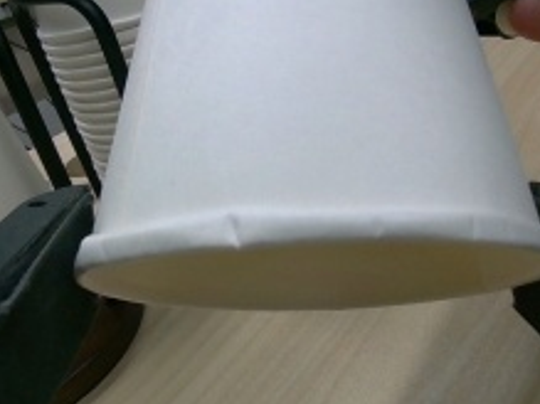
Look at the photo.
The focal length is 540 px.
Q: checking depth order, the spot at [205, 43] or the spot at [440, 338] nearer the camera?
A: The spot at [205, 43] is closer.
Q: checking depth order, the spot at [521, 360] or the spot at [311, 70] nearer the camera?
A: The spot at [311, 70] is closer.
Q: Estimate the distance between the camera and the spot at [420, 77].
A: That's 0.068 metres.
